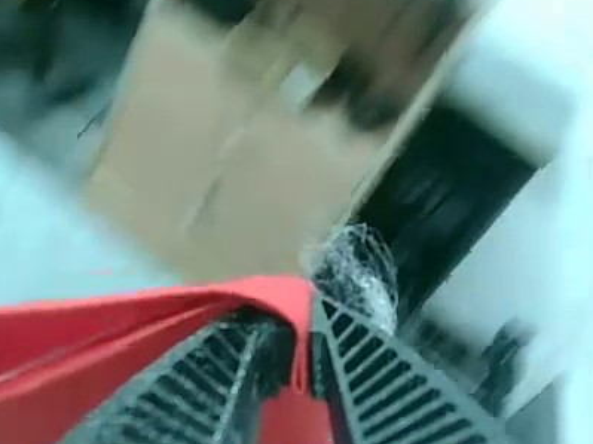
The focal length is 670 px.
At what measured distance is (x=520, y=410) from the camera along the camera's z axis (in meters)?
1.27

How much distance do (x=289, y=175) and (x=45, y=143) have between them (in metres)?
0.82

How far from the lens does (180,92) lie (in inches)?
48.30

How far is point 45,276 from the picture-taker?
0.56 m

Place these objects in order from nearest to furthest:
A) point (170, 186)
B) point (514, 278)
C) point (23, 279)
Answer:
point (23, 279) → point (170, 186) → point (514, 278)

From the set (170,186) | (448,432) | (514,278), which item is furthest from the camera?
(514,278)

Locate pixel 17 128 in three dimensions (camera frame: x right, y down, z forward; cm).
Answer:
(-70.6, -23.9, 176.2)

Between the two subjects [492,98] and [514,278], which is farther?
[514,278]

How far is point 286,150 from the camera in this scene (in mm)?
1228

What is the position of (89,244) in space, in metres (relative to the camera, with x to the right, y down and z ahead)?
(-0.181, 0.019, 0.611)

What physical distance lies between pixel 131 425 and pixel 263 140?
1151 millimetres

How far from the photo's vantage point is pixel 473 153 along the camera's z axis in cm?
138.0

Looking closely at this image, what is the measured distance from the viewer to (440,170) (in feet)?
4.65

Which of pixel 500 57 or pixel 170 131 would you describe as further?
pixel 500 57

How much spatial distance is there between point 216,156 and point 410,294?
2.062 feet

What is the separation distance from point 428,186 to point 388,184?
0.286 ft

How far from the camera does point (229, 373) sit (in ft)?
0.34

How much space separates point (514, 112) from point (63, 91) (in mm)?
1244

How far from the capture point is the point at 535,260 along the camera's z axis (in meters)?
1.54

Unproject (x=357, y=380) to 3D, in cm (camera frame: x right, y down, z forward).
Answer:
(0.9, 2.4, 10.3)

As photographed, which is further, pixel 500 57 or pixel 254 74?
pixel 500 57

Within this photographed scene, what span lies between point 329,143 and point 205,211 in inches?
11.65

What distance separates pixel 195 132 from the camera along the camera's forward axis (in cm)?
126.0
